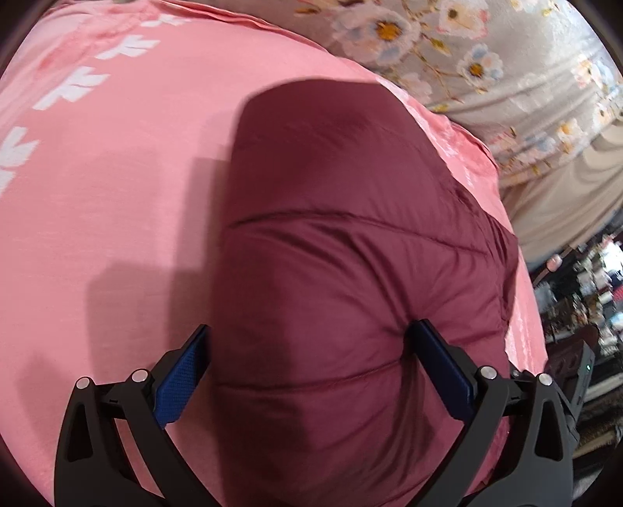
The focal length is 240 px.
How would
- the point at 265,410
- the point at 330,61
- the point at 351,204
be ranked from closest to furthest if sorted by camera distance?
1. the point at 265,410
2. the point at 351,204
3. the point at 330,61

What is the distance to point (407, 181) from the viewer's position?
0.107 meters

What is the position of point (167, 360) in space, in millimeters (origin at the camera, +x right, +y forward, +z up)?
(-56, 74, -42)

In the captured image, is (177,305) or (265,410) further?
(177,305)

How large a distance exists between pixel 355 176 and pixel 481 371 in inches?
3.56

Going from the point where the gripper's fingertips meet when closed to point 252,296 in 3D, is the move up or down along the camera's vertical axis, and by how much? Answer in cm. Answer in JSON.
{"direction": "up", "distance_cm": 1.9}

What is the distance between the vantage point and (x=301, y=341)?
7.5 centimetres

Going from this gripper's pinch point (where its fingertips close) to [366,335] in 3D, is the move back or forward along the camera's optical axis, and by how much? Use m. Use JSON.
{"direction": "back", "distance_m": 0.043}

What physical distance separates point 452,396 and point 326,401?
0.155 feet

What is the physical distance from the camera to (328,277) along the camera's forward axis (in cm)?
8.5

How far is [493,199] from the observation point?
61.4 cm

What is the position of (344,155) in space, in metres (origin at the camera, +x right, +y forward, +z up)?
(0.014, 0.097, 0.042)

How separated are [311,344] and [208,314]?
8.0 centimetres

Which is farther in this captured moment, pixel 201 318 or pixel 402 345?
pixel 201 318

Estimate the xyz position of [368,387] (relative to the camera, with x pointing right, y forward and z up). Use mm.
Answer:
(23, 83, -54)

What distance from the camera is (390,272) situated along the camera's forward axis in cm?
9.5

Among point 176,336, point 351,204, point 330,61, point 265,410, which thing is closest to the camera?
point 265,410

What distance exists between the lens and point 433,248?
0.109 m

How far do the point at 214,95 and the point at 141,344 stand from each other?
274 mm

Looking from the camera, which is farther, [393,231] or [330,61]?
[330,61]

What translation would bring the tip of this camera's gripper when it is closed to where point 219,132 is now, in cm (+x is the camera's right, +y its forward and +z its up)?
(-9.1, 7.2, 15.3)

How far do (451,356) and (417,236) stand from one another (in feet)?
0.187

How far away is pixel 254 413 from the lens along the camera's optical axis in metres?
0.072

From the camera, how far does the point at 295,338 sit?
0.075 metres

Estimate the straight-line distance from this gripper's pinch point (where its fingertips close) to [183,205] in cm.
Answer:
11.4

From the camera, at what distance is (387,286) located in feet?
0.308
